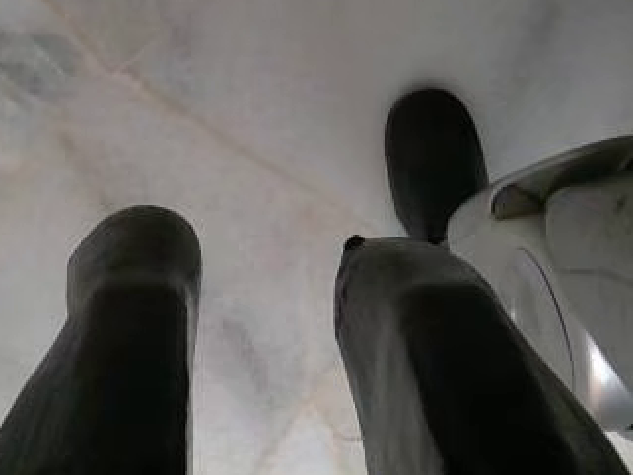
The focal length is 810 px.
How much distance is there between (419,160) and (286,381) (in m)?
0.21

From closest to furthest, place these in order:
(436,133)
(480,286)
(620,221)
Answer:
(480,286) → (620,221) → (436,133)

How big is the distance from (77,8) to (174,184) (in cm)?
16.3

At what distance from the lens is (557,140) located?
2.101 feet

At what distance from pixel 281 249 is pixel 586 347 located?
374mm

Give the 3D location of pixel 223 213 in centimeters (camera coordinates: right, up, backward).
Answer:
(-7.5, 1.9, -65.2)

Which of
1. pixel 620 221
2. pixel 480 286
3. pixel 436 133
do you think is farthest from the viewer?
pixel 436 133

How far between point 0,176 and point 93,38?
14.1 centimetres

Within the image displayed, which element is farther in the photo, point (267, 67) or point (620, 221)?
point (267, 67)

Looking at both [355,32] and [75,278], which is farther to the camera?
[355,32]

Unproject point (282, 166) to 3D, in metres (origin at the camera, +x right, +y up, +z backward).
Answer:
(-0.027, 0.057, -0.645)

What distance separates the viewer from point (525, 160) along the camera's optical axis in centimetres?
64.3

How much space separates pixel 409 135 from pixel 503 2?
12.2cm

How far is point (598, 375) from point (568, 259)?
5.6 centimetres

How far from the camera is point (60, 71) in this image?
63.1 cm

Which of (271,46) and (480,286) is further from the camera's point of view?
(271,46)

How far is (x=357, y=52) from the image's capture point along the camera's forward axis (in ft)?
2.06

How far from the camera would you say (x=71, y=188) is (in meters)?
0.65

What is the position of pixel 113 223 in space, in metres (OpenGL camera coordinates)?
(-0.025, 0.002, -0.096)

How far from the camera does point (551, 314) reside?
32.7 centimetres

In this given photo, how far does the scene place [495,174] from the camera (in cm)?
64.5

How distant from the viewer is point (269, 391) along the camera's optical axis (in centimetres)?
67.9

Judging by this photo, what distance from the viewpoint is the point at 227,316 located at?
2.190 feet
